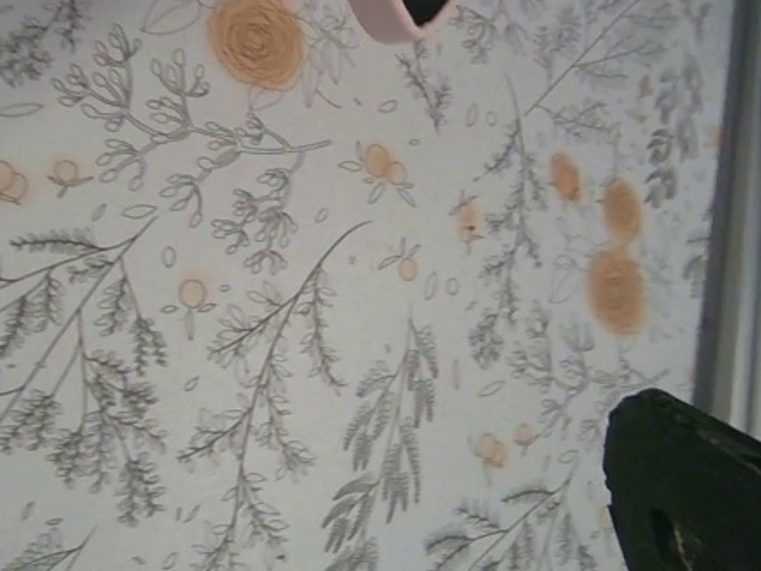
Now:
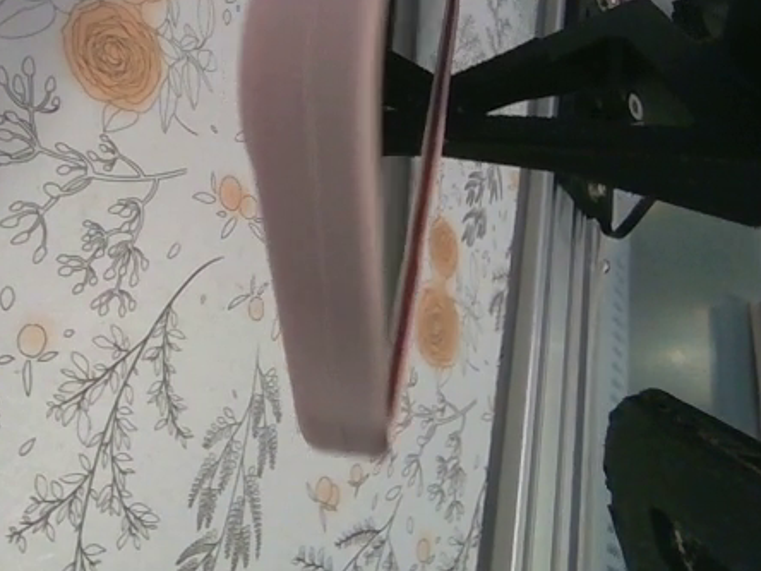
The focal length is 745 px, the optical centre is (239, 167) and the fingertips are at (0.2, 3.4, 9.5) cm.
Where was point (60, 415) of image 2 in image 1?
[220, 359]
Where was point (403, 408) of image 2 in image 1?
[577, 372]
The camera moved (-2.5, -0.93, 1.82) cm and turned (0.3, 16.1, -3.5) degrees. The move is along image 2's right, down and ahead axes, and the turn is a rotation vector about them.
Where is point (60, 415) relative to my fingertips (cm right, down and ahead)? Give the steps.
Same point in image 1: (220, 359)
Lens distortion: small
With the camera's turn undone = (220, 359) rotated by (-0.3, -16.1, 3.5) degrees = (-10, 365)
Disparity in x = -10 − 60 = -70 px
Pixels from centre = -10 − 239 = -249 px
Depth = (focal length × move right − pixels from centre × move ahead) / disparity = (745 × (-2.5) − (-249) × 1.82) / (-70) = (-1862.5 − (-453.18)) / (-70) = -1409.32 / (-70) = 20.1 cm
Right of the camera = (x − centre x) × depth / focal length = (60 − 239) × 20.1 / 745 = -4.8 cm
Down from the camera = (y − centre y) × depth / focal length = (415 − 167) × 20.1 / 745 = 6.7 cm
Offset = (right, down, depth) − fingertips = (-4.8, 6.7, 20.1) − (0.2, 3.4, 9.5) = (-5.0, 3.3, 10.6) cm
Between the fingers? no
